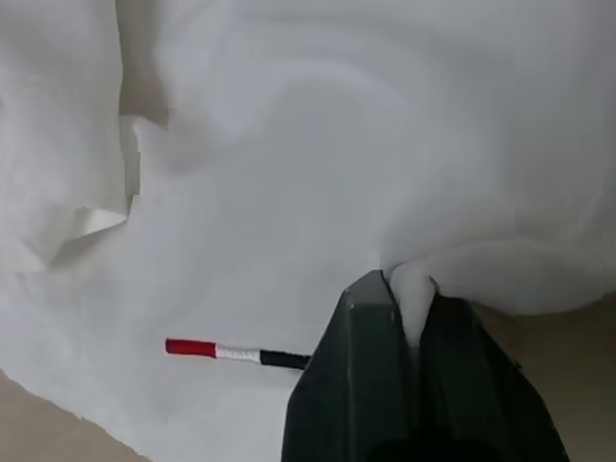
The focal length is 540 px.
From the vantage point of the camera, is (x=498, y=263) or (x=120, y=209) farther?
(x=120, y=209)

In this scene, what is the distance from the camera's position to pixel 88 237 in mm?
145

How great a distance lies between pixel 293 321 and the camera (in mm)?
107

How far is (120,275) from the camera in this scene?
141 mm

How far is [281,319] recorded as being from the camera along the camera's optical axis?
109mm

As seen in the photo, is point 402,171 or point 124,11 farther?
point 124,11

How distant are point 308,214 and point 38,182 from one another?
2.76 inches

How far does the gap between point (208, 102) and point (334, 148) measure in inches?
1.52

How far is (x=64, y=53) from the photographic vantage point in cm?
12.5

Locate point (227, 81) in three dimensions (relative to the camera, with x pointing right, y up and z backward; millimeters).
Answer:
(-18, 32, -117)

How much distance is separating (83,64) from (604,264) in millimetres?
117

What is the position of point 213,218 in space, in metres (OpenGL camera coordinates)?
(-0.021, 0.003, -0.120)

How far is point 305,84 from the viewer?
10.1 cm

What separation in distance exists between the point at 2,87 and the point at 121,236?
1.69 inches

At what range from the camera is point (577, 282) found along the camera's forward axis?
0.073 m

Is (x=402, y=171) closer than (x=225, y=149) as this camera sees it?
Yes

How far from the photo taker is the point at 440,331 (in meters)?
0.068

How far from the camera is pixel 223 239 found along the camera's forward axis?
0.388ft

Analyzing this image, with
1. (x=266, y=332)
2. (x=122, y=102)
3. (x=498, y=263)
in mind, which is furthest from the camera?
(x=122, y=102)

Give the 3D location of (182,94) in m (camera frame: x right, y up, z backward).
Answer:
(-0.029, 0.032, -0.127)

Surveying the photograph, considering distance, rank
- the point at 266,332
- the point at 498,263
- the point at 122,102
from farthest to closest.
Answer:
the point at 122,102 → the point at 266,332 → the point at 498,263

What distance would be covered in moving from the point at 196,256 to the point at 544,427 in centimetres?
8.4

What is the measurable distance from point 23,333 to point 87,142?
75 mm
